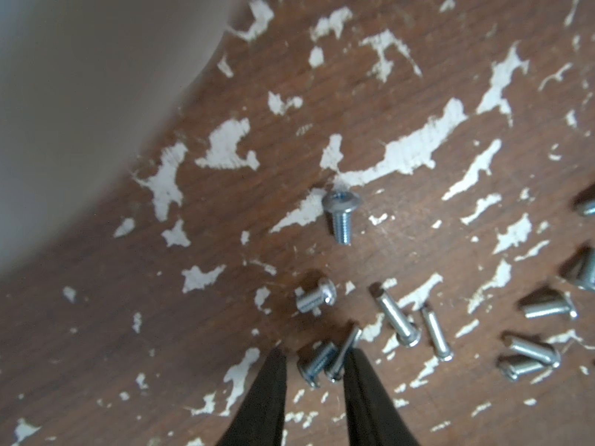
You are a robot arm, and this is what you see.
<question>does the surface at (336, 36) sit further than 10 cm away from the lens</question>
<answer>Nope.</answer>
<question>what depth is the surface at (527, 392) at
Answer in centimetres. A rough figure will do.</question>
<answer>Maybe 12 cm.</answer>
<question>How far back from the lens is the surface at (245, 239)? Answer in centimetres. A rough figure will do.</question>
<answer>8 cm, roughly.</answer>
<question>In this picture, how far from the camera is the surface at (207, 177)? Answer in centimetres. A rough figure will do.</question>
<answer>Around 7 cm.</answer>
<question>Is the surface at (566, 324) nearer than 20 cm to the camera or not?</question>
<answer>Yep.</answer>
